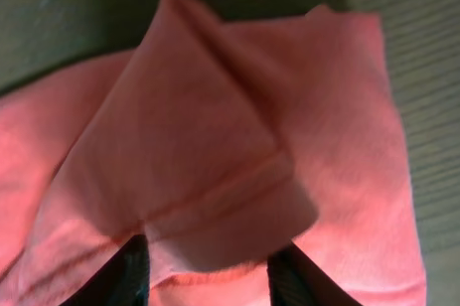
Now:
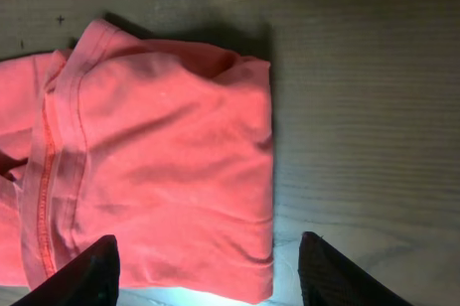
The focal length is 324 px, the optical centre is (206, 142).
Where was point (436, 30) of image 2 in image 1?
out of view
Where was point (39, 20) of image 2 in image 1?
out of view
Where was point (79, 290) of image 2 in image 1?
on the gripper
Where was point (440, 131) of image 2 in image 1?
out of view
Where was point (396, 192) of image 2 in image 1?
out of view
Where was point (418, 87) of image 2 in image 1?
out of view
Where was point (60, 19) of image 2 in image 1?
out of view
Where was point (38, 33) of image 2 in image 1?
out of view
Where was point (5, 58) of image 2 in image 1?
out of view
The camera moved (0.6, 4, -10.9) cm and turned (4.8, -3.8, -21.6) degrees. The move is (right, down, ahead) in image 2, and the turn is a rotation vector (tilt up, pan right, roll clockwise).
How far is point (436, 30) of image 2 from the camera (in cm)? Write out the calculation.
Match in image 1: out of view, so can't triangulate
Depth by eye ≈ 21.0 cm
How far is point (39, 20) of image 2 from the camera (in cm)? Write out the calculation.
Match in image 1: out of view, so can't triangulate
Depth by eye ≈ 24.3 cm
